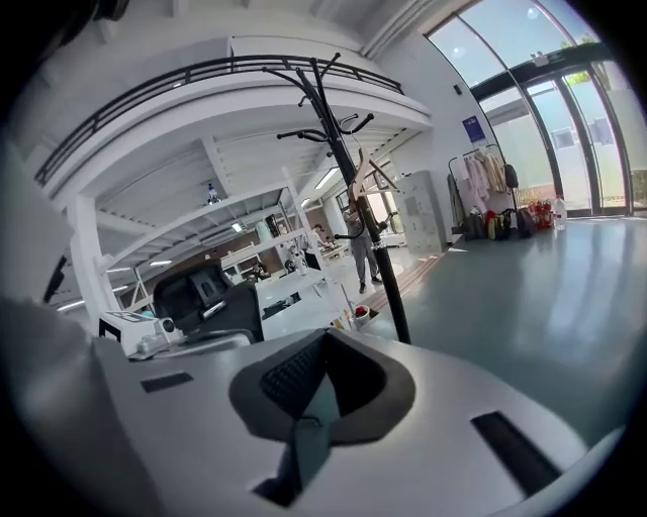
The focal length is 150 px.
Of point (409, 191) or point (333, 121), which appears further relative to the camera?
point (409, 191)

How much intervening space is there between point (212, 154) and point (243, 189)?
1.686 m

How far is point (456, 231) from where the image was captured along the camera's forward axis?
268.0 centimetres

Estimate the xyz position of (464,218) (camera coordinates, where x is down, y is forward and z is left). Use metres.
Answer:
(-0.726, 2.331, -2.741)

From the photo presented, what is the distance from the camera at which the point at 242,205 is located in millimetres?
1277

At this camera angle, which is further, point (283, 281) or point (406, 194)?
point (406, 194)

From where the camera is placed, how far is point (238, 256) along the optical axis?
1084 mm

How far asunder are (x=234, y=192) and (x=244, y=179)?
0.389 metres

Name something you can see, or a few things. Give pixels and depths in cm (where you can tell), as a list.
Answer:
- rack (390, 287): 51.3 cm
- hanger (360, 182)

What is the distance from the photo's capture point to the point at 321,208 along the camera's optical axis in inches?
191.38

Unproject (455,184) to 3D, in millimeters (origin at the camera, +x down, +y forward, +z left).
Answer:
(-1376, 2246, -2517)

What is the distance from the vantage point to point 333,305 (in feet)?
4.819

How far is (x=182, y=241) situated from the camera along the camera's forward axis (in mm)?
1353

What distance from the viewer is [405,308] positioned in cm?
154.6

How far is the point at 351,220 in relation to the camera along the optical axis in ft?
8.657

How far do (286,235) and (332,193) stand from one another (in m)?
3.716

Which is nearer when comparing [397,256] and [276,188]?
[276,188]

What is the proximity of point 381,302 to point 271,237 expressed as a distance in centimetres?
162.2
